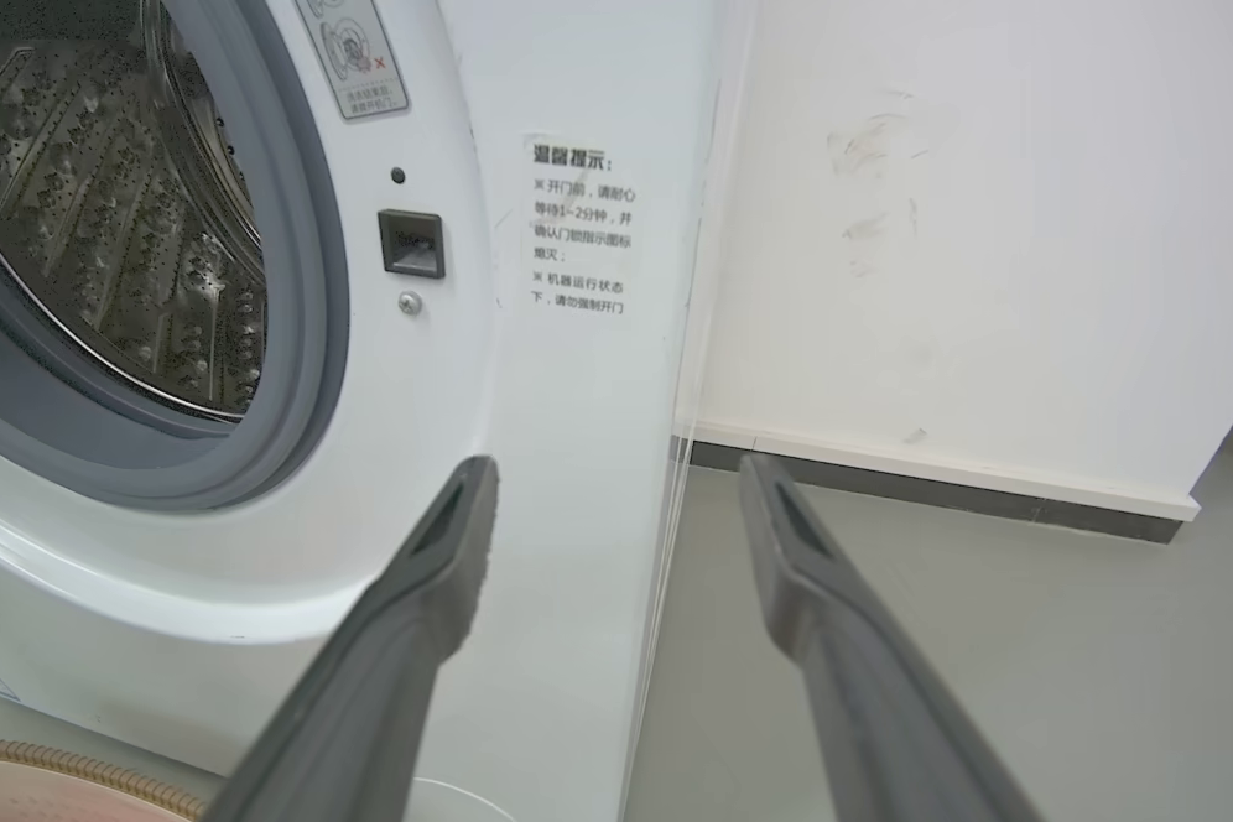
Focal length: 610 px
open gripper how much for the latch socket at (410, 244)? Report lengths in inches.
0.9 inches

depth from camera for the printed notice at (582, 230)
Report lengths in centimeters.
17.7 centimeters

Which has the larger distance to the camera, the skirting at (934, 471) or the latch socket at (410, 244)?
The skirting

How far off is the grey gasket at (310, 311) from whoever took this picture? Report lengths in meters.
0.234 meters

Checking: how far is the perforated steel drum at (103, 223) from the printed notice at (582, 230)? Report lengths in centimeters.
59.3 centimeters

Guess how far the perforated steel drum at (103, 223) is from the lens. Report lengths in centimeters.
54.0 centimeters

